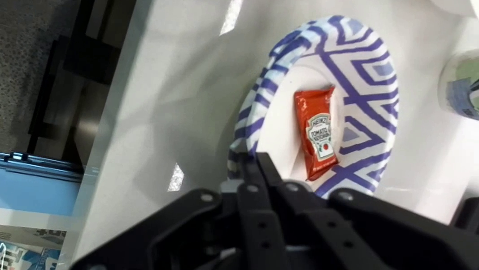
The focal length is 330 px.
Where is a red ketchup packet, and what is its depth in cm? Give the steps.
Position in the image: (312, 100)
Edges: (314, 91), (326, 171)
Size in pixels = sqrt((326 - 314)^2 + (171 - 91)^2) = 81 px
Physical size ≈ 5.9 cm
Distance = focal length * physical size / size in pixels = 330 * 5.9 / 81 = 24.0 cm
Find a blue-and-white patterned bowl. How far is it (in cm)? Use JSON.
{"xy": [334, 46], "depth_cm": 19.7}
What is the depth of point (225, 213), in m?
0.12
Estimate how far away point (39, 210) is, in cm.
24.7
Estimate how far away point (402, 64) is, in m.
0.27
